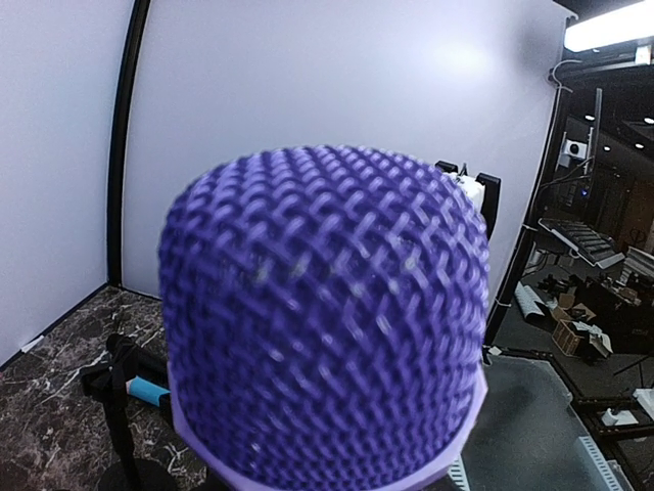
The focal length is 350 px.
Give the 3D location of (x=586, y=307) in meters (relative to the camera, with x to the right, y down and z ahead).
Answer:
(2.774, 0.623, 2.867)

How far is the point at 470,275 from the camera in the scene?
0.051 meters

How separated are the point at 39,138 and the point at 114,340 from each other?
0.407m

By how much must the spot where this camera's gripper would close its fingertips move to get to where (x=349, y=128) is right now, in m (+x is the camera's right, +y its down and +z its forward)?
(0.064, -0.305, 0.621)

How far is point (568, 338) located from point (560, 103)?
2.712 metres

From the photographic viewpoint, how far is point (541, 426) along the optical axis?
587mm

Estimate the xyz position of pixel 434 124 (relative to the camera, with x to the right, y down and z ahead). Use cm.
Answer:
(24.9, -26.3, 69.3)

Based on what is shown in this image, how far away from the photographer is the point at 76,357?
1.748ft

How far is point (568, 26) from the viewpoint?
0.522 meters

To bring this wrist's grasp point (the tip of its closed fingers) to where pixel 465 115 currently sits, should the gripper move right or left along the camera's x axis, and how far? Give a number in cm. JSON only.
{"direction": "right", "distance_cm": 31.7}

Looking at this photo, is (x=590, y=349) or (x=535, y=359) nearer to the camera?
(x=535, y=359)

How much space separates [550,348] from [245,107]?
10.116 ft

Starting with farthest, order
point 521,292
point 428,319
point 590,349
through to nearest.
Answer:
point 521,292 > point 590,349 > point 428,319

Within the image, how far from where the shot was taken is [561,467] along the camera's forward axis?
473 millimetres

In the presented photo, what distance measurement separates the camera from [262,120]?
0.722 m

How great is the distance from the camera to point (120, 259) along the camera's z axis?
0.858 metres

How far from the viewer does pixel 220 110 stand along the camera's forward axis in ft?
2.368

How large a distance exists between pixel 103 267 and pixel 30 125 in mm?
456

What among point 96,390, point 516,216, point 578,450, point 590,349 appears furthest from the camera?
point 590,349

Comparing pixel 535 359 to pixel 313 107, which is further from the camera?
pixel 535 359

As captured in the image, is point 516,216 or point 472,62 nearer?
point 472,62

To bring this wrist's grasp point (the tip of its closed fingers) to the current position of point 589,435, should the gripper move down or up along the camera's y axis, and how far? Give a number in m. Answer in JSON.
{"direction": "down", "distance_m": 0.377}

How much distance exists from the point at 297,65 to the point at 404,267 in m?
0.742

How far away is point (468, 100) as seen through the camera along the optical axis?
66.8 cm

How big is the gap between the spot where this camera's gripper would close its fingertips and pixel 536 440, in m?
0.724

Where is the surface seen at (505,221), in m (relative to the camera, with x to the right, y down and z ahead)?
(0.439, -0.060, 0.745)

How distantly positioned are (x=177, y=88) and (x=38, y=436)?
746 mm
